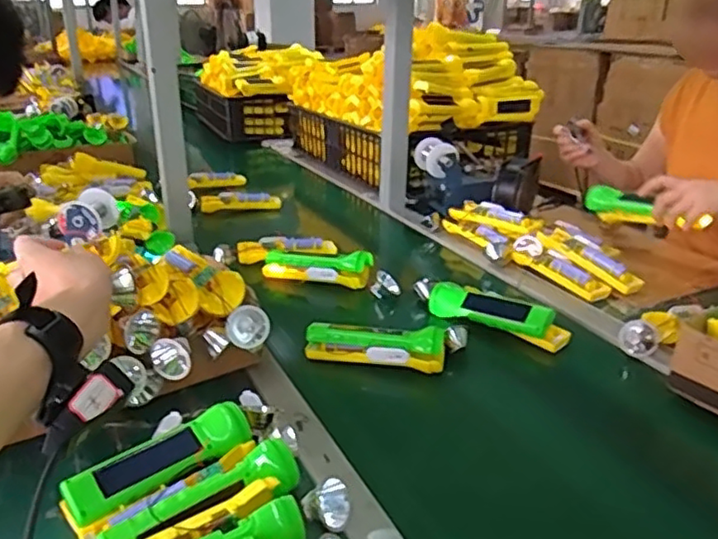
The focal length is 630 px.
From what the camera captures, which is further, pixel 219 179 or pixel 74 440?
pixel 219 179

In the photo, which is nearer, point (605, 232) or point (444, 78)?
point (605, 232)

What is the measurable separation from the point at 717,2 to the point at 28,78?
208.0 cm

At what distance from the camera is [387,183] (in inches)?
50.25

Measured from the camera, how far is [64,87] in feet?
7.549

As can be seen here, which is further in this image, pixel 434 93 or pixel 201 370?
pixel 434 93

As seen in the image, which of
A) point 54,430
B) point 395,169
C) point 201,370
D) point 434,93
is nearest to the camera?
point 54,430

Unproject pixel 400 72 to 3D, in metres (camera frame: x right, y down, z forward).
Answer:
(0.075, -0.365, 1.170)

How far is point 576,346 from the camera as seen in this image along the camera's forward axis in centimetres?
81.0

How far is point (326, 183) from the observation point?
1578 millimetres

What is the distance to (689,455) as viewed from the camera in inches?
28.91

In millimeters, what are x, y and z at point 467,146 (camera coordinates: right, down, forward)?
(234, -267, 1386)

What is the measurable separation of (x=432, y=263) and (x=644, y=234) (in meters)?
0.383

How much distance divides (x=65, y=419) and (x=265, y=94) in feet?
5.096

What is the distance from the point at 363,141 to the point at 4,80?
730mm

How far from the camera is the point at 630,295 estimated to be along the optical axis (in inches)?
35.77

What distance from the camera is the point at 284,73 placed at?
74.95 inches

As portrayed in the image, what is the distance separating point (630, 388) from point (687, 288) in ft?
0.761

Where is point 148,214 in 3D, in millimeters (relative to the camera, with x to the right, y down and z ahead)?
(-395, -103, 1155)

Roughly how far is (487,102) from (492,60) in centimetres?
14.3

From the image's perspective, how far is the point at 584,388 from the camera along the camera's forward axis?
0.815 meters

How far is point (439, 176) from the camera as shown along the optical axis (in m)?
1.220

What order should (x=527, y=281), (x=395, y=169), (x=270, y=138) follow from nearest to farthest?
(x=527, y=281), (x=395, y=169), (x=270, y=138)
